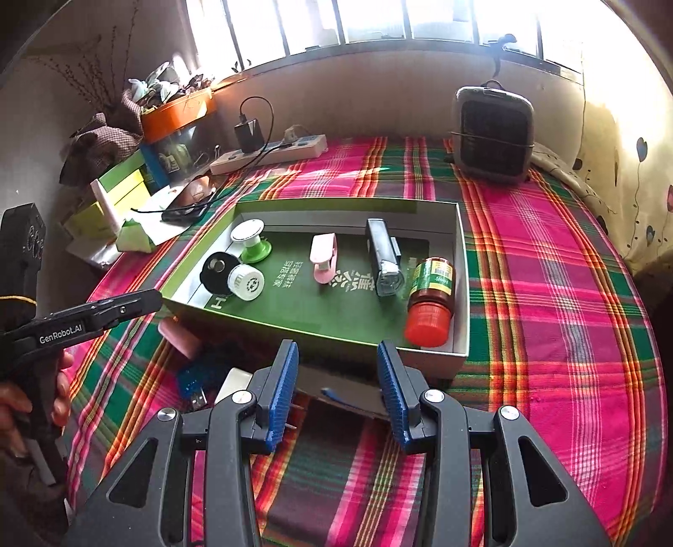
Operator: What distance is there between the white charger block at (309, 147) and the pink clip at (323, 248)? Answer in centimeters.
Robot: 30.5
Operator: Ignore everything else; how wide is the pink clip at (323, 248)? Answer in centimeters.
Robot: 2.1
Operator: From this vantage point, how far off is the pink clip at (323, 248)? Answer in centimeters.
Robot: 21.2
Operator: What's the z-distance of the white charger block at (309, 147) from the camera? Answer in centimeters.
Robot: 42.3
